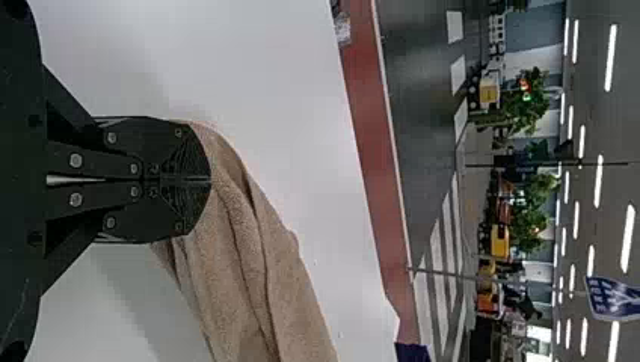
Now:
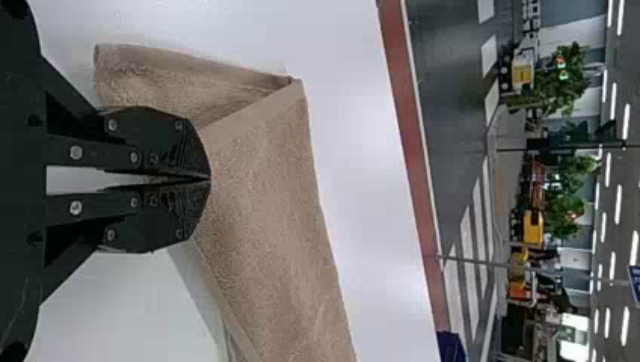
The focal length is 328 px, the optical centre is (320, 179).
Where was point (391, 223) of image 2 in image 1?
[343, 223]
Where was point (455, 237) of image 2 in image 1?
[425, 249]
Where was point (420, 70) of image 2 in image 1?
[391, 85]
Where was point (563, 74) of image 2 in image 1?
[526, 96]
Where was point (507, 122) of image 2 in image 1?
[476, 140]
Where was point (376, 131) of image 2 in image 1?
[326, 124]
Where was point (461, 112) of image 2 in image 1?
[432, 128]
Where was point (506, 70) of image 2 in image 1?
[474, 89]
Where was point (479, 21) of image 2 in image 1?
[448, 43]
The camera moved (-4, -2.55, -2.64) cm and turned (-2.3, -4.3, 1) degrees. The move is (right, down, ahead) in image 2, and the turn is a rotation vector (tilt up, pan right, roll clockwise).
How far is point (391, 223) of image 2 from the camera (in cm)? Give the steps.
Match in image 1: (343, 223)
Lens distortion: small
With the camera's turn undone = (343, 223) rotated by (2.3, 4.3, -1) degrees = (368, 209)
Disparity in x = 368 - 391 = -23 px
Pixels from centre = 368 - 320 = 48 px
Depth = (focal length * move right - pixels from centre * move ahead) / disparity = (328 * (-4) - 48 * (-2.64)) / (-23) = (-1312 - (-126.72)) / (-23) = -1185.28 / (-23) = 51.5 cm
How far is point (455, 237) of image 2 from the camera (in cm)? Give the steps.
Match in image 1: (425, 249)
Lens distortion: small
With the camera's turn undone = (425, 249) rotated by (2.3, 4.3, -1) degrees = (453, 235)
Disparity in x = 453 - 455 = -2 px, too small to triangulate
Depth: about 428.9 cm
